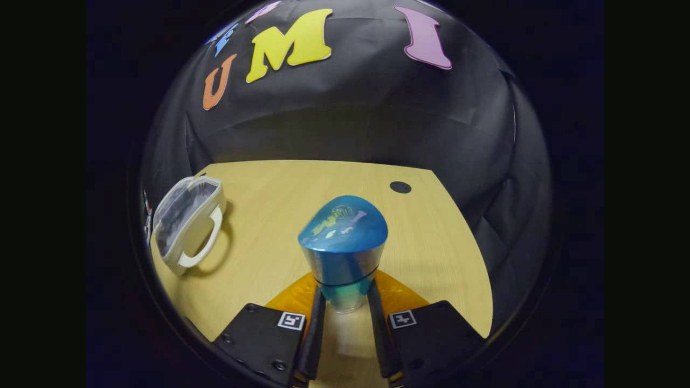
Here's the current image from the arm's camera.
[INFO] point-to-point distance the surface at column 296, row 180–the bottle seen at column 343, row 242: 43.3 cm.
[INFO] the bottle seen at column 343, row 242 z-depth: 7.7 cm.
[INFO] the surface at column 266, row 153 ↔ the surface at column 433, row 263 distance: 72.4 cm.
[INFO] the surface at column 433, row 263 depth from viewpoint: 24.9 cm.
